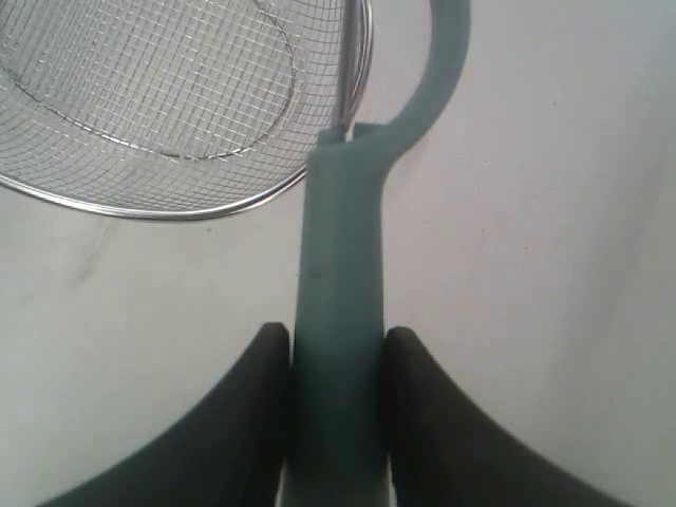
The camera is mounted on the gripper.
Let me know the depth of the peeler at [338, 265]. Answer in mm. 115 millimetres
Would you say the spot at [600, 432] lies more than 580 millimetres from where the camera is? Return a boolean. False
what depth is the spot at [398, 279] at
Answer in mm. 317 millimetres
